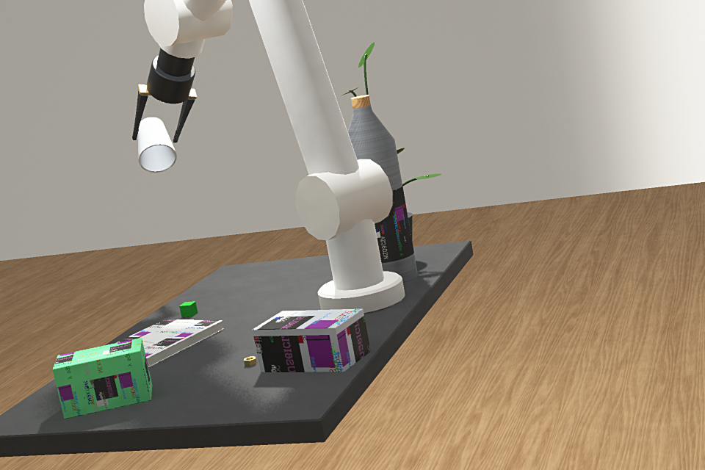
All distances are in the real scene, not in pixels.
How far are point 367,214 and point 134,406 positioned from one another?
47.1 cm

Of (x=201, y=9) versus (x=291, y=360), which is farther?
(x=201, y=9)

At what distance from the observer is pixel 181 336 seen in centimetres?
182.1

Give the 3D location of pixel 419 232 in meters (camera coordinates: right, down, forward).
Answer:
(0.343, -0.013, 6.054)

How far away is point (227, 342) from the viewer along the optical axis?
1796 mm

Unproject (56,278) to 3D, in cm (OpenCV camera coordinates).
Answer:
(-163.7, 24.2, 656.4)

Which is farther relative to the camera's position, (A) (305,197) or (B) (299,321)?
(A) (305,197)

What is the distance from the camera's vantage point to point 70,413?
1.572m

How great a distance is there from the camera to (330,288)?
6.124ft

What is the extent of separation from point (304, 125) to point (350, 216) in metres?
0.157

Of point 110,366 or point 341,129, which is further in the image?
point 341,129

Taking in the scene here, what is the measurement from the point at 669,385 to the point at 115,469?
1646 mm

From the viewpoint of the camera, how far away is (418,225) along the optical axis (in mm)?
6221

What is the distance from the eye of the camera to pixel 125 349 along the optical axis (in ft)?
5.209

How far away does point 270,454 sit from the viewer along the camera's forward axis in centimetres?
343.5

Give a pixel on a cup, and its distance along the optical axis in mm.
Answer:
(155, 146), 2238 mm

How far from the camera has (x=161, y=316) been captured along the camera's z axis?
2.032 meters

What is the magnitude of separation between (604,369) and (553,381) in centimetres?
16.6
